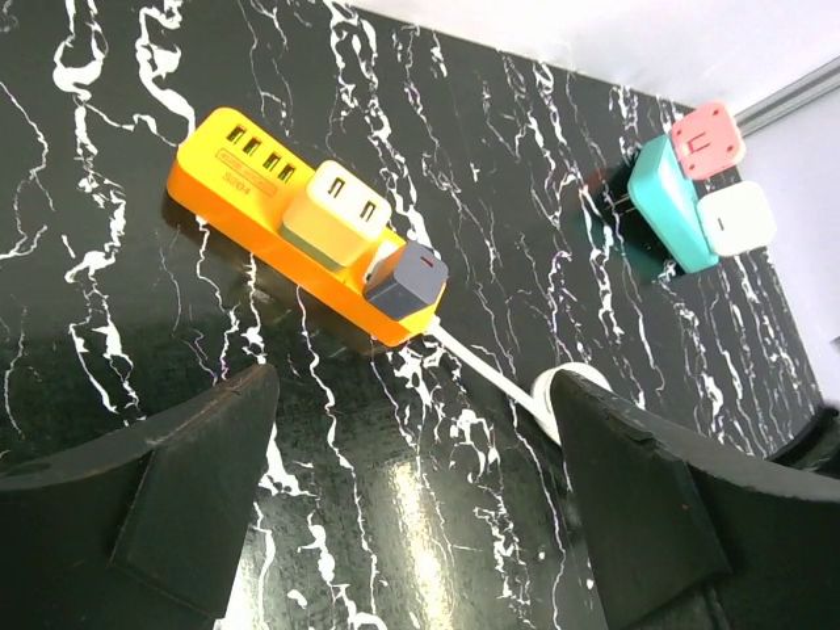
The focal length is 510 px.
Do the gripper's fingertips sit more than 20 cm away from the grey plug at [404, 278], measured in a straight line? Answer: No
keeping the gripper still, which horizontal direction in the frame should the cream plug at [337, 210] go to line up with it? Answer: right
